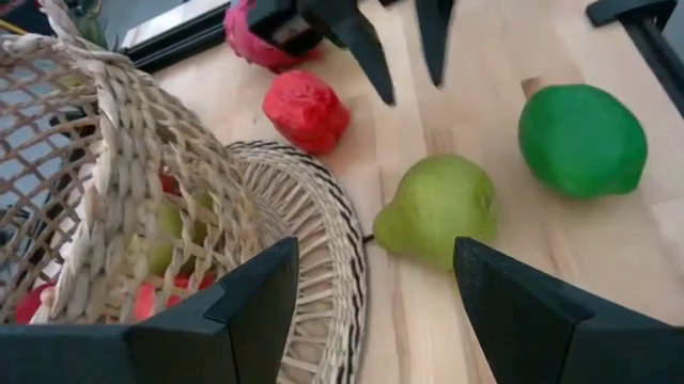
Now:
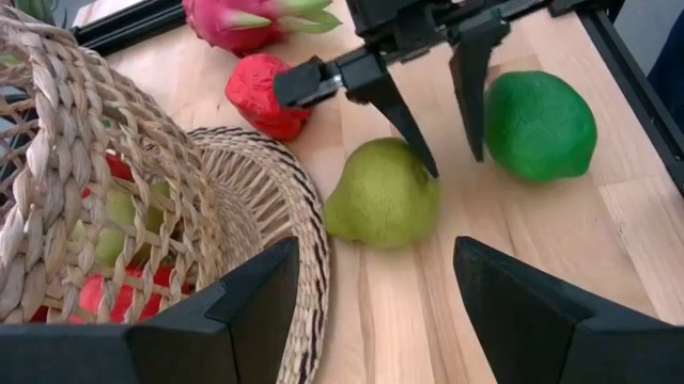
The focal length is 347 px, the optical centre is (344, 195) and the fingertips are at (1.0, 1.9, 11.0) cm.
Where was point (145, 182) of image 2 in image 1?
[192, 198]
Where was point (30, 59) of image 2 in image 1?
[95, 84]
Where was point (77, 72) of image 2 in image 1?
[134, 94]
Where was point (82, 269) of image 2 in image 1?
[137, 279]
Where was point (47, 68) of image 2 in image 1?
[109, 92]
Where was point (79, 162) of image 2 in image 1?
[136, 179]
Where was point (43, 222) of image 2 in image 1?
[105, 235]
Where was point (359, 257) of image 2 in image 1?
[394, 273]
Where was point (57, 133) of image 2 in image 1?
[117, 152]
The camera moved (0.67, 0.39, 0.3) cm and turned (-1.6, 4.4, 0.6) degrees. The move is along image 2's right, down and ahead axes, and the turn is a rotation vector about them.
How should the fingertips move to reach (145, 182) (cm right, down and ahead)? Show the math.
Same point in image 1: (192, 198)
Lens distortion: small
Corrected for the turn = (192, 198) rotated by (1.6, -4.4, -0.6) degrees = (159, 190)
Parallax in x = 159 - 145 = 14 px
Pixels from centre = 159 - 344 = -185 px
Depth = (focal length * move right - pixels from centre * move ahead) / parallax = (347 * 0.67 - (-185) * 0.3) / 14 = (232.49 - (-55.5)) / 14 = 287.99 / 14 = 20.6 cm
Right of the camera = (x - centre x) * depth / focal length = (145 - 344) * 20.6 / 347 = -11.8 cm
Down from the camera = (y - centre y) * depth / focal length = (182 - 195) * 20.6 / 347 = -0.8 cm
From the fingertips = (right, down, depth) - fingertips = (-11.8, -0.8, 20.6) - (1.0, 1.9, 11.0) = (-12.8, -2.7, 9.6) cm
Would the fingertips close on that exact spot? no
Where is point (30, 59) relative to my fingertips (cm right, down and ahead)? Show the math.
Same point in image 1: (95, 84)
Lens distortion: small
Corrected for the turn = (95, 84) rotated by (1.6, -4.4, -0.6) degrees = (48, 69)
Parallax in x = 48 - 30 = 18 px
Pixels from centre = 48 - 344 = -296 px
Depth = (focal length * move right - pixels from centre * move ahead) / parallax = (347 * 0.67 - (-296) * 0.3) / 18 = (232.49 - (-88.8)) / 18 = 321.29 / 18 = 17.8 cm
Right of the camera: about -16.3 cm
Down from the camera: about -7.1 cm
From the fingertips = (right, down, depth) - fingertips = (-16.3, -7.1, 17.8) - (1.0, 1.9, 11.0) = (-17.3, -9.0, 6.8) cm
Would the fingertips close on that exact spot? no
